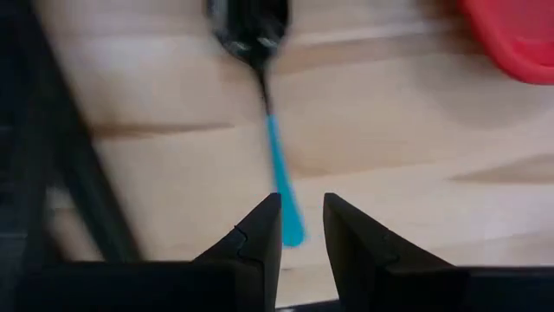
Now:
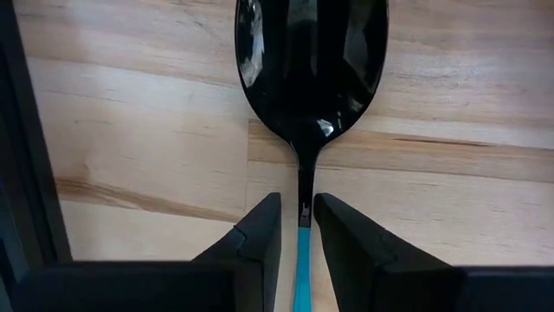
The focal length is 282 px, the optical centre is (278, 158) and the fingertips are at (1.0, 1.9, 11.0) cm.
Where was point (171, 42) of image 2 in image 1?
[151, 8]
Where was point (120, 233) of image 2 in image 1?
[149, 157]
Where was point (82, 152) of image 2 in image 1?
[111, 104]
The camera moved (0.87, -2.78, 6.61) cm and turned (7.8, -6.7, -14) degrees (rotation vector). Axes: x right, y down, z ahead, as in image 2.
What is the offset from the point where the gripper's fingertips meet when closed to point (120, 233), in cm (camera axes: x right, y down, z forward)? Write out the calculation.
In image 1: (149, 157)
Lens distortion: small
Without the rotation = (149, 157) rotated by (-7.8, 6.7, 14) degrees = (186, 168)
Disparity in x = 186 − 120 = 66 px
Pixels from centre = 186 − 278 = -92 px
Depth = (focal length × move right − pixels from centre × move ahead) / disparity = (282 × 0.87 − (-92) × 6.61) / 66 = (245.34 − (-608.12)) / 66 = 853.46 / 66 = 12.9 cm
Right of the camera = (x − centre x) × depth / focal length = (120 − 278) × 12.9 / 282 = -7.2 cm
Down from the camera = (y − centre y) × depth / focal length = (233 − 158) × 12.9 / 282 = 3.4 cm
Offset = (right, down, depth) − fingertips = (-7.2, 3.4, 12.9) − (1.0, 1.9, 11.0) = (-8.2, 1.5, 1.9) cm
Between the fingers? no
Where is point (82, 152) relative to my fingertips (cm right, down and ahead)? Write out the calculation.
In image 1: (111, 104)
Lens distortion: small
Without the rotation = (111, 104) rotated by (-7.8, 6.7, 14) degrees = (168, 113)
Disparity in x = 168 − 82 = 86 px
Pixels from centre = 168 − 278 = -110 px
Depth = (focal length × move right − pixels from centre × move ahead) / disparity = (282 × 0.87 − (-110) × 6.61) / 86 = (245.34 − (-727.1)) / 86 = 972.44 / 86 = 11.3 cm
Right of the camera ≈ -8.0 cm
Down from the camera ≈ -0.3 cm
Offset = (right, down, depth) − fingertips = (-8.0, -0.3, 11.3) − (1.0, 1.9, 11.0) = (-9.0, -2.2, 0.3) cm
Between the fingers? no
